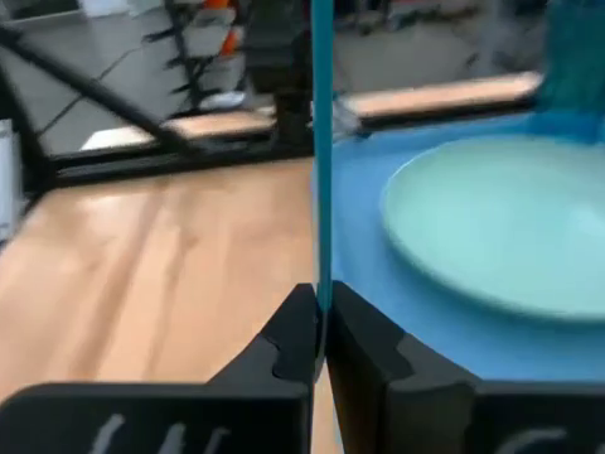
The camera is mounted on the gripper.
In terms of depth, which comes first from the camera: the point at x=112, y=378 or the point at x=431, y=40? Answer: the point at x=112, y=378
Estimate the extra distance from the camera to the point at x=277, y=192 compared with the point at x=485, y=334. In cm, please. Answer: 17.3 centimetres
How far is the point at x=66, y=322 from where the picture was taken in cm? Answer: 34.8 centimetres
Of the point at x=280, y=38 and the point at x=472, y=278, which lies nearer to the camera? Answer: the point at x=472, y=278
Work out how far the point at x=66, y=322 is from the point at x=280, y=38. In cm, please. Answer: 36.0 centimetres
